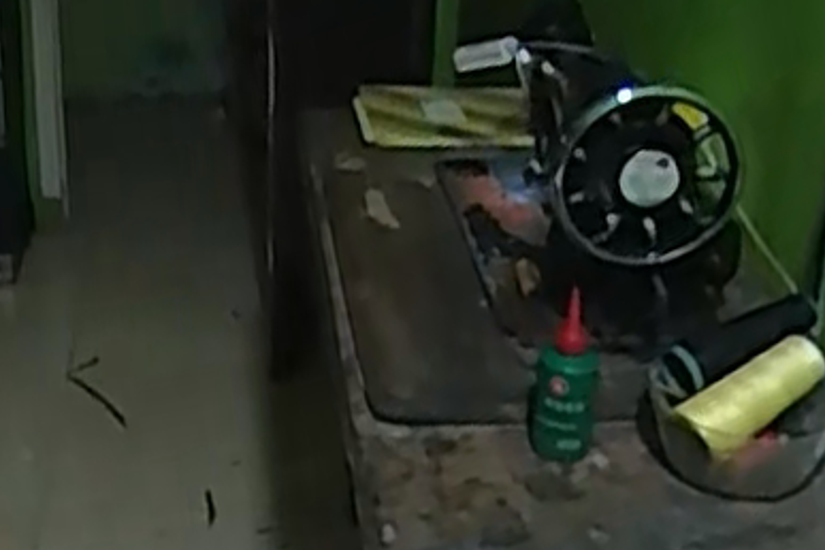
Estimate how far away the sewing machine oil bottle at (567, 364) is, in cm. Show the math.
Edges: (577, 287), (555, 461)
Actual size ≈ 12.1 cm
Apparent size = √((577 - 555)² + (461 - 287)²) = 175 px
Focal length ≈ 1350 px
Depth = focal length × actual size / apparent size = 1350 × 12.1 / 175 = 93.3 cm
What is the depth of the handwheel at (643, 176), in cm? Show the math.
Edges: (548, 177), (741, 177)
Actual size ≈ 14.0 cm
Apparent size = 741 - 548 = 193 px
Depth = focal length × actual size / apparent size = 1350 × 14.0 / 193 = 97.9 cm
